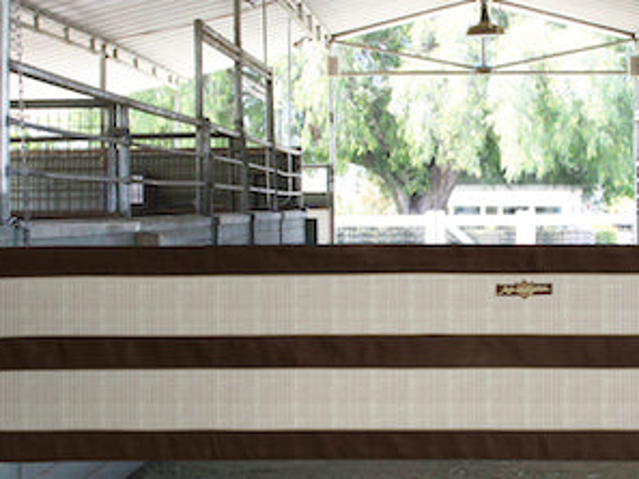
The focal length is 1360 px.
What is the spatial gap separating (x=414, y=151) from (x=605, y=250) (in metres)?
29.3

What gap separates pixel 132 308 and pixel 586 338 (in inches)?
50.6

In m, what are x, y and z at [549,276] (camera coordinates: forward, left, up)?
(3.78, -0.64, -0.10)

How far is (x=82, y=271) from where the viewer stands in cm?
399

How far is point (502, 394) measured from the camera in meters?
3.77

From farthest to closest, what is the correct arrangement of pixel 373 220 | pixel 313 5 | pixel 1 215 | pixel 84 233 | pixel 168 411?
pixel 373 220, pixel 313 5, pixel 84 233, pixel 1 215, pixel 168 411

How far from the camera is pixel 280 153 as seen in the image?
14.2 metres

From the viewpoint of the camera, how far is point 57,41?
17.0m

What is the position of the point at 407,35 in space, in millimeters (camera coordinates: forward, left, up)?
(35615, -2303, 5236)

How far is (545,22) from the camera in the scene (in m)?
32.1

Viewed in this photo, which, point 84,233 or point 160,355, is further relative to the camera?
point 84,233

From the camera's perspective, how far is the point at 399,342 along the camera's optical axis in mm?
3836

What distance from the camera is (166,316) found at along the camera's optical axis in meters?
3.94

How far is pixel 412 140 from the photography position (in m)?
32.7

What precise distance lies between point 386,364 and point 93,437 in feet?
2.81

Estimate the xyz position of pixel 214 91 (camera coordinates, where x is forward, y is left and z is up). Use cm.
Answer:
(3281, 238, 342)

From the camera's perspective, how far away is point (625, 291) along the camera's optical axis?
3.75m

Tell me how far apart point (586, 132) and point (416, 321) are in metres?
27.5

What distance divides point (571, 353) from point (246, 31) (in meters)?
16.0

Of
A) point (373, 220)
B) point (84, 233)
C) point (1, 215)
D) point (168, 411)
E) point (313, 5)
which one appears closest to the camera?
point (168, 411)

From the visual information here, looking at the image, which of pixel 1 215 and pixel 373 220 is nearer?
pixel 1 215

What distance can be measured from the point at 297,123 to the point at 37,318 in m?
29.3
